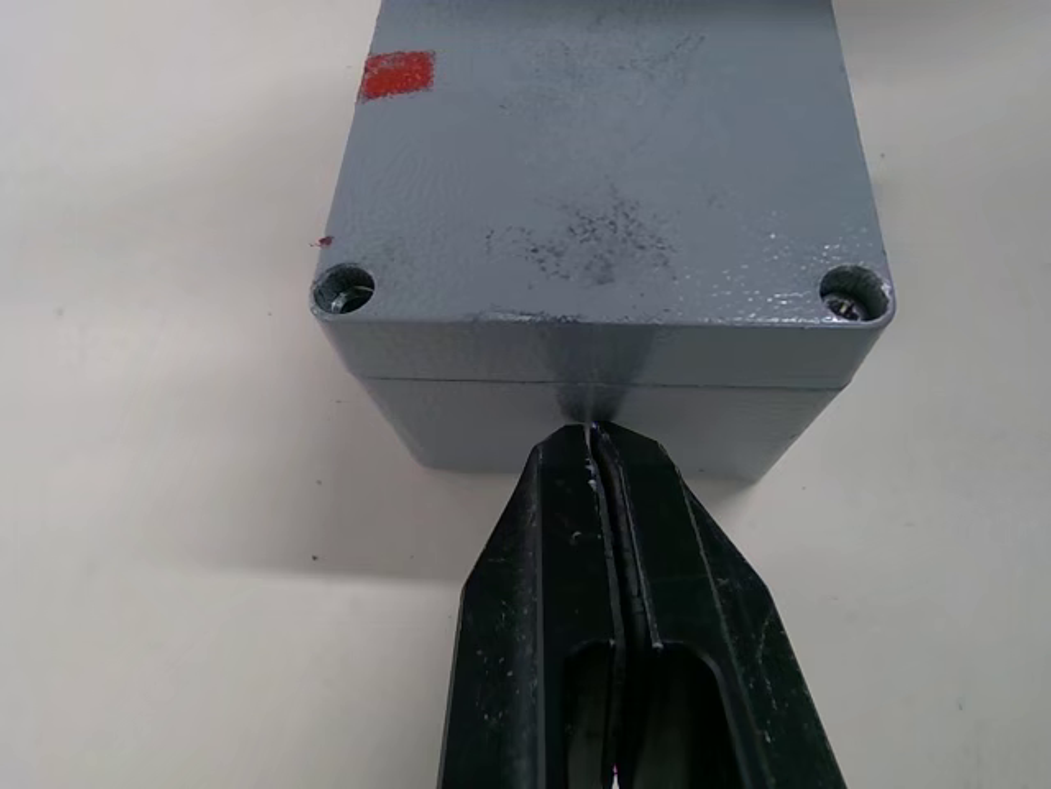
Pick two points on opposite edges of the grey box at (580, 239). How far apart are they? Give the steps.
Actual span ≈ 6.7 cm
Edge pixels: (330, 239), (881, 239)
Span in the image = 881 - 330 = 551 px
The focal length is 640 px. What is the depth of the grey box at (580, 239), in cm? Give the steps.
Distance = focal length * actual span / span in the image = 640 * 6.7 / 551 = 7.8 cm
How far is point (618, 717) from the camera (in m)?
0.062
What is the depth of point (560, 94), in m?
0.088
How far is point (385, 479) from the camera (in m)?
0.121
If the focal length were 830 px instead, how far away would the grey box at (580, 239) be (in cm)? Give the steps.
Distance = focal length * actual span / span in the image = 830 * 6.7 / 551 = 10.1 cm
